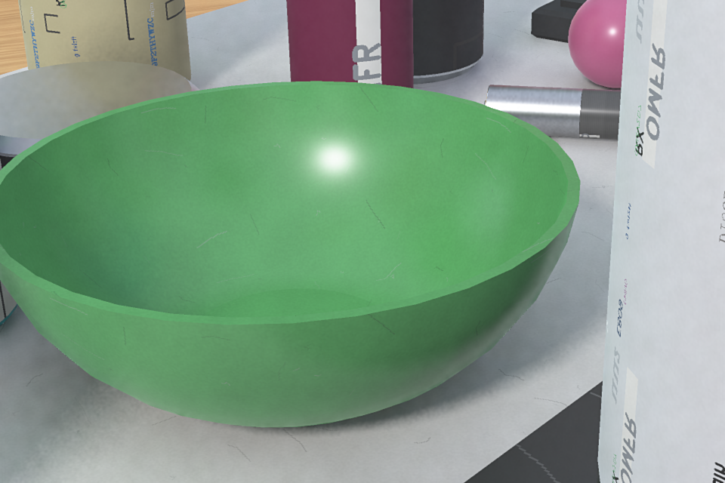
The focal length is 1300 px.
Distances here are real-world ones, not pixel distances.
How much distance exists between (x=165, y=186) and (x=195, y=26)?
26.3 centimetres

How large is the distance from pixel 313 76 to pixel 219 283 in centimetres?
10.5

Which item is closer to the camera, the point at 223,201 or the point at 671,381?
the point at 671,381

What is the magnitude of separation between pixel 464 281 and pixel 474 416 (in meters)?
0.058

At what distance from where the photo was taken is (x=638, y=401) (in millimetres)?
204

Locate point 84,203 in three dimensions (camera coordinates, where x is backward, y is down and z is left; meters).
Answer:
(-0.365, -0.011, 0.078)

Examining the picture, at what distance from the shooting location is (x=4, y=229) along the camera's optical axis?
1.063 ft

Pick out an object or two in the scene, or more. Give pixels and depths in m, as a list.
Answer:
- bowl (284, 244): 0.389 m

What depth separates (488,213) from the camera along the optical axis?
1.197 feet

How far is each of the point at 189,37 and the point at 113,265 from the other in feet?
0.895

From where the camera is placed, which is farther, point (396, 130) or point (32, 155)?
point (396, 130)

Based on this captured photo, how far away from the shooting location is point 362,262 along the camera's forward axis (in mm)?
383

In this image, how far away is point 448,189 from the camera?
379mm

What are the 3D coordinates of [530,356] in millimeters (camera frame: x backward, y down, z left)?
(-346, 31, -45)

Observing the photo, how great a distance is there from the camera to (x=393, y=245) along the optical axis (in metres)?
0.382

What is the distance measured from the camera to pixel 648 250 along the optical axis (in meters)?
0.193

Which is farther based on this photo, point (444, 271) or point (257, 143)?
point (257, 143)

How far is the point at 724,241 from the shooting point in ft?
0.581
